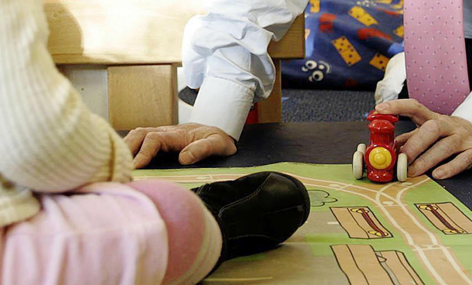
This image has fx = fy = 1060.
What's the minimum gripper opening that fits around the red toy train? Roughly 0.07 m.
What depth would a depth sensor at the camera report for the red toy train? The camera is 1.50 m from the red toy train.
